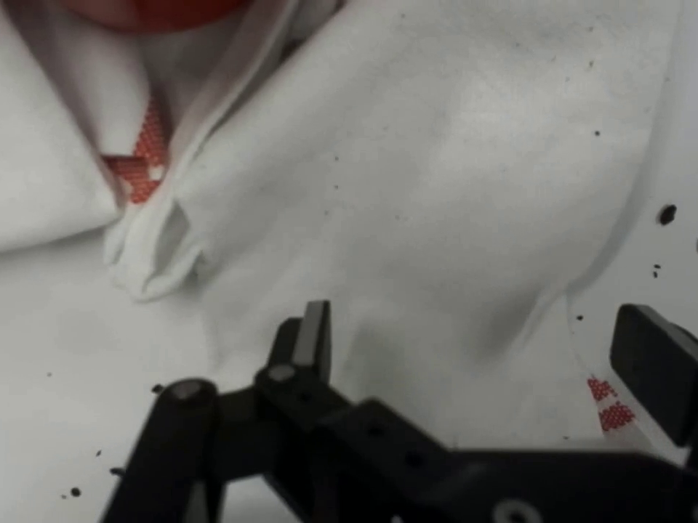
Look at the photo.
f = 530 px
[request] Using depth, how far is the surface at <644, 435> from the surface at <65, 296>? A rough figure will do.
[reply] 22 cm
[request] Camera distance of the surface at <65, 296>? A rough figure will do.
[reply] 19 cm
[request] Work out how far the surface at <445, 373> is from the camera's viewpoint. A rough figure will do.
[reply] 19 cm
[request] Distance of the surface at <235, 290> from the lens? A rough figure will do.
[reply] 19 cm
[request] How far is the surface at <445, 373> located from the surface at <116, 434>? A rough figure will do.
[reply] 12 cm
